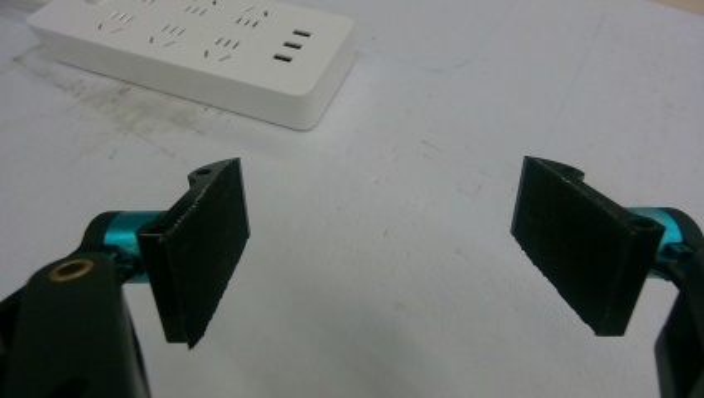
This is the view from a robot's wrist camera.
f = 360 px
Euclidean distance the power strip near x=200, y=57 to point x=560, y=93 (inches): 9.5
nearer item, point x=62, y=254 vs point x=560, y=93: point x=62, y=254
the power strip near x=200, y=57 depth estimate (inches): 8.8
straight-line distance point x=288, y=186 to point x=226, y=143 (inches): 2.1
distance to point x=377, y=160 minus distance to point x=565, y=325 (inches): 2.1
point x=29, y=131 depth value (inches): 9.0
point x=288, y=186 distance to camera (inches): 8.2
